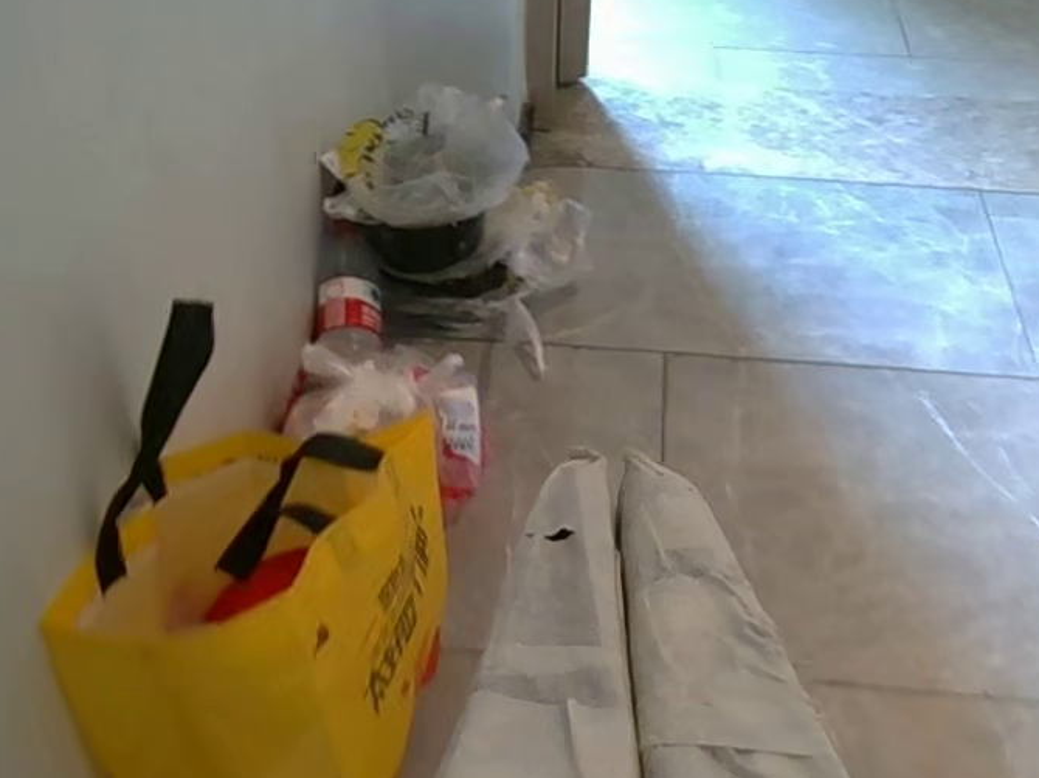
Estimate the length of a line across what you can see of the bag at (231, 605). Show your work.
Actual size ≈ 24.6 cm
Opposite edges: (94, 558), (428, 674)
Size in the image = sqrt((428 - 94)^2 + (674 - 558)^2) = 354 px
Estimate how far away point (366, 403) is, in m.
0.867
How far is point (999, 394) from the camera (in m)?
1.073
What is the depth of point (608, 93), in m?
1.489
